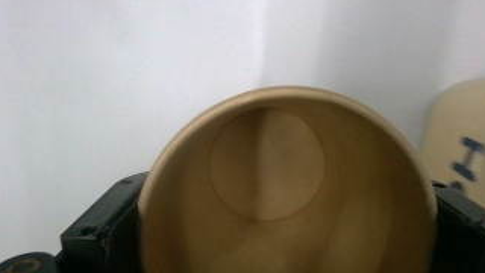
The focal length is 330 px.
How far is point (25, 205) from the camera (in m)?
0.215
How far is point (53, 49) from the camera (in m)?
0.193
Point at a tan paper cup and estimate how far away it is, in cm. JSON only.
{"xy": [287, 202], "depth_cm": 16.3}
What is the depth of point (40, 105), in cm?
20.0
